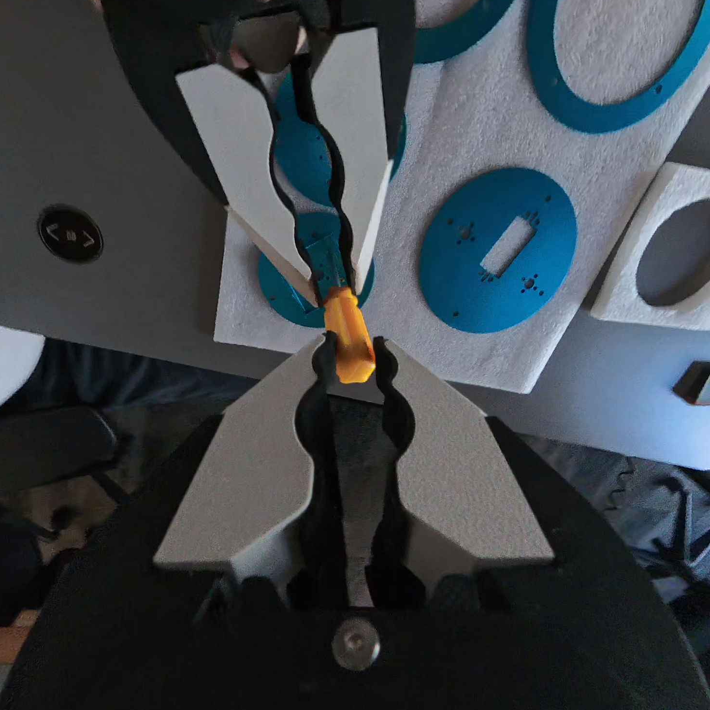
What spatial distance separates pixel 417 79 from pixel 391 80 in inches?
4.51

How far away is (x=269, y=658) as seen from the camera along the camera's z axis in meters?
0.047

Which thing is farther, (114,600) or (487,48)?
(487,48)

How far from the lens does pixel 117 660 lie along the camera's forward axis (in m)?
0.050

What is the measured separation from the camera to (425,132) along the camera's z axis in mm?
245

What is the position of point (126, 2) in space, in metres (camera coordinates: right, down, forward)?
(-0.064, -0.098, 0.115)

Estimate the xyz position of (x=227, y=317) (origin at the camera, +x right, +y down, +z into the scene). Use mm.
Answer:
(-91, -26, 285)

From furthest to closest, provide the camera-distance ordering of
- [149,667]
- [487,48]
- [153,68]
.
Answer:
[487,48], [153,68], [149,667]

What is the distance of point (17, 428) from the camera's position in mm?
415

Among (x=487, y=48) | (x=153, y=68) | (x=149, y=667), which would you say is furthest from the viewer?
(x=487, y=48)

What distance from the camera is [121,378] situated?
43.4 centimetres

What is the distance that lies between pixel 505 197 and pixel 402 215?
7.2 centimetres

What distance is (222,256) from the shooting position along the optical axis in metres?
0.268

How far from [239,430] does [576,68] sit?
28.9cm

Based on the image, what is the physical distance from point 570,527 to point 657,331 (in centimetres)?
37.4

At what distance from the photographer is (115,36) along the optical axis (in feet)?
0.389

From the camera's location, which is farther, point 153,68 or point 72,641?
point 153,68

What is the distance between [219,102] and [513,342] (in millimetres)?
277

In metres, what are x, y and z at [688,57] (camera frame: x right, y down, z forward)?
(0.205, -0.181, 0.243)

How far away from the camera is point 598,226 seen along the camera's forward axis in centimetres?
29.0

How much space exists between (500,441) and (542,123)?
0.250 m

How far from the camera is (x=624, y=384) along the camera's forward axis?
377 millimetres
